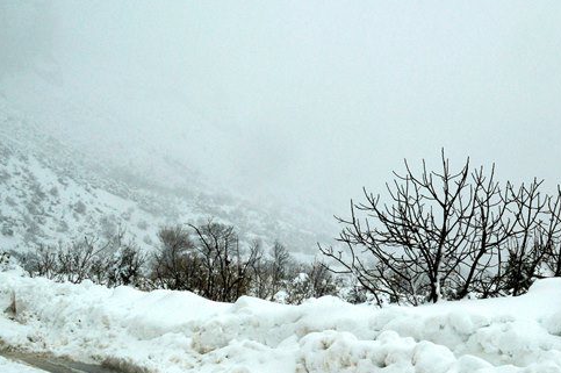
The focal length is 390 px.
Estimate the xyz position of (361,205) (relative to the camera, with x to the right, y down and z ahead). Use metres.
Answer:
(1.54, 0.36, 7.00)

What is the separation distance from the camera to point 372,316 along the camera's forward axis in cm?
493

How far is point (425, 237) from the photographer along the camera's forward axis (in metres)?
7.17

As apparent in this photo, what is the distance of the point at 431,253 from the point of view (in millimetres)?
7242

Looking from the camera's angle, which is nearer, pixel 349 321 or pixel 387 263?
pixel 349 321

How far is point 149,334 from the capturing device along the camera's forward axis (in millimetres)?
6981

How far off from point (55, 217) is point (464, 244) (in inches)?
2348

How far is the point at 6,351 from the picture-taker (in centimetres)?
753

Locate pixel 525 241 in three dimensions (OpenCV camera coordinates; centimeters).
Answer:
(464, 104, 665)

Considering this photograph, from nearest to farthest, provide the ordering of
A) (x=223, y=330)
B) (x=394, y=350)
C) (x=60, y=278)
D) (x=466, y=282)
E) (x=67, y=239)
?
(x=394, y=350) → (x=223, y=330) → (x=466, y=282) → (x=60, y=278) → (x=67, y=239)

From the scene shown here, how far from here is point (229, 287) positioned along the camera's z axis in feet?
44.8

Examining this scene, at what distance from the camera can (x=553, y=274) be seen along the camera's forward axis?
8333 millimetres

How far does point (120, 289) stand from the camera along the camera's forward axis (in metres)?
9.73

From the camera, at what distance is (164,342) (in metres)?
6.50

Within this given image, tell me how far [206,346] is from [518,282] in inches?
241

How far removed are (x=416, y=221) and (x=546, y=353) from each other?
422 centimetres

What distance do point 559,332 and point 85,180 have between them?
3342 inches

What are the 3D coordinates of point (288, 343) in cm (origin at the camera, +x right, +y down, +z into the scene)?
(16, 212, 522)

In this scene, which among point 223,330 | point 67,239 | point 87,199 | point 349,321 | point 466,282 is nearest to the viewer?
point 349,321

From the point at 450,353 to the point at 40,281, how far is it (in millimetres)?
10888

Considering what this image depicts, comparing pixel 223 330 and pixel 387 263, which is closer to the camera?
pixel 223 330

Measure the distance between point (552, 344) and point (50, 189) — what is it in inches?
2737

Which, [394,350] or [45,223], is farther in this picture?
[45,223]
